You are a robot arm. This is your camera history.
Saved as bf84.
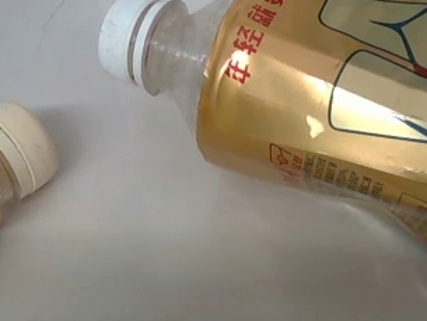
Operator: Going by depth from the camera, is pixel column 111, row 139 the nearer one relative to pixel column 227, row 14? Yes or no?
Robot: No.
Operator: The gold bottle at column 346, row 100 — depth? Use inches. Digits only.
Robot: 5.5
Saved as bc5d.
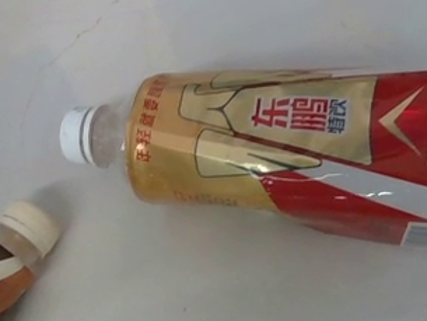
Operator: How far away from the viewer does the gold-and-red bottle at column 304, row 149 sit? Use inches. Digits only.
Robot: 8.8
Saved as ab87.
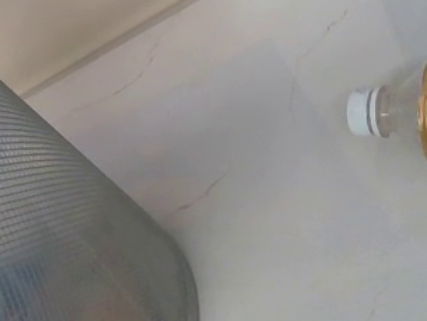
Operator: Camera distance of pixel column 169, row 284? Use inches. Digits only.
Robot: 14.6
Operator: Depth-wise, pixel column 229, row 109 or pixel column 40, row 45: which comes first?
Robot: pixel column 229, row 109
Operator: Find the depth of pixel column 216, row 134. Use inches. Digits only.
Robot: 18.5
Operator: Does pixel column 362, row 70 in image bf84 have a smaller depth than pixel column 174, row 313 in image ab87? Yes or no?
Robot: Yes.
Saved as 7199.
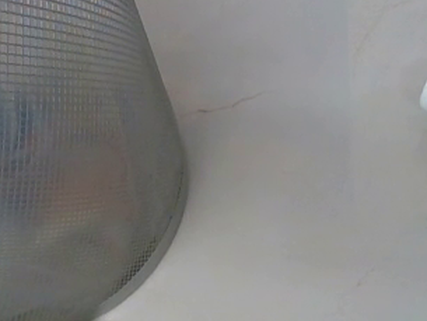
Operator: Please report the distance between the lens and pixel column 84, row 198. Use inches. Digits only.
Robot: 10.3
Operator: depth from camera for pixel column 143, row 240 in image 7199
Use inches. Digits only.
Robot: 13.1
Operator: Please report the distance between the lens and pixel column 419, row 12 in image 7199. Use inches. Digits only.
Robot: 16.6
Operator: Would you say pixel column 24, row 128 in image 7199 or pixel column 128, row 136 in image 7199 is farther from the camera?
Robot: pixel column 128, row 136 in image 7199
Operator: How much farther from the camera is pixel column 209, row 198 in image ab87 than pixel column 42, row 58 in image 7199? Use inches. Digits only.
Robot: 9.4
